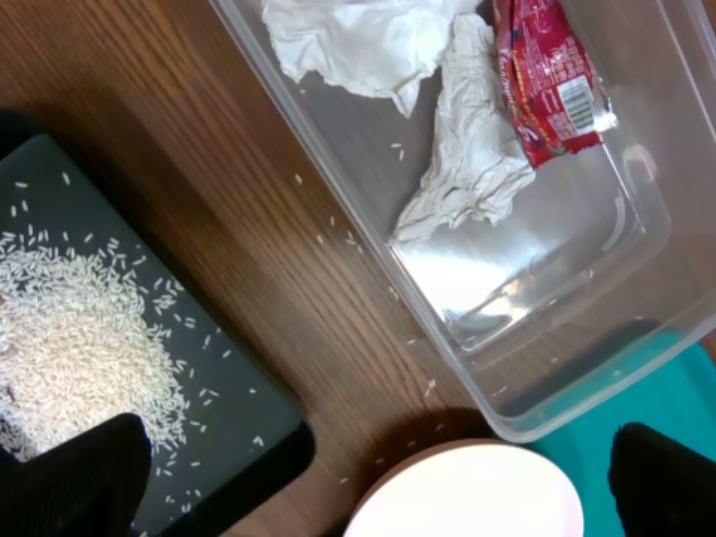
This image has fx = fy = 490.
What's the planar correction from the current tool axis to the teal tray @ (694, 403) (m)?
To center the teal tray @ (694, 403) on the tool axis, the gripper moves 0.248m right and 0.191m down.
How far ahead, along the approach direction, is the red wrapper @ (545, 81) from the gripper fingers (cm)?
Only counting the approach direction, the red wrapper @ (545, 81) is forward of the fingertip plane by 22.9cm.
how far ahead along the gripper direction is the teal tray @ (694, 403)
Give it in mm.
The axial distance from the jaws to the teal tray @ (694, 403) is 226mm.
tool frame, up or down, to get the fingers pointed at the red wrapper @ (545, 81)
To aim directly at the red wrapper @ (545, 81), the end effector must shift, in its own frame, up.
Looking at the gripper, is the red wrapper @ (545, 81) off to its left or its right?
Aligning the TCP with the red wrapper @ (545, 81) requires a shift to the right.
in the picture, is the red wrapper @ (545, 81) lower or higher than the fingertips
In the picture, the red wrapper @ (545, 81) appears higher than the fingertips.
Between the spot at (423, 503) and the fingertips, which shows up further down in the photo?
In the photo, the spot at (423, 503) appears further down.
